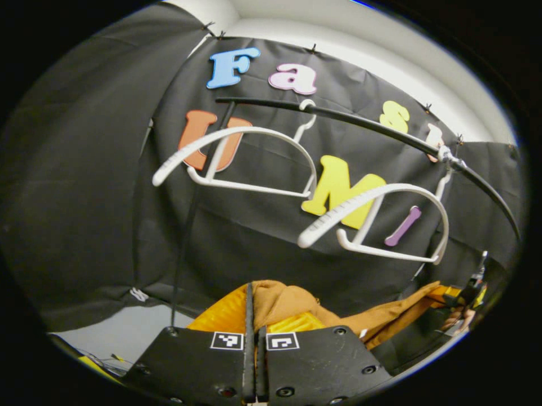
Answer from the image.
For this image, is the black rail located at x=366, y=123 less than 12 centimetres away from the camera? No.
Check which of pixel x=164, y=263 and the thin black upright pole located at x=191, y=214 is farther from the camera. Pixel x=164, y=263.
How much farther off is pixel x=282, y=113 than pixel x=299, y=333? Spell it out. Fifty-six centimetres.
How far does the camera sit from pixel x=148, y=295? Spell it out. Sixty-nine centimetres.
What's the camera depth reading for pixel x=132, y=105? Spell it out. Forty-two centimetres.
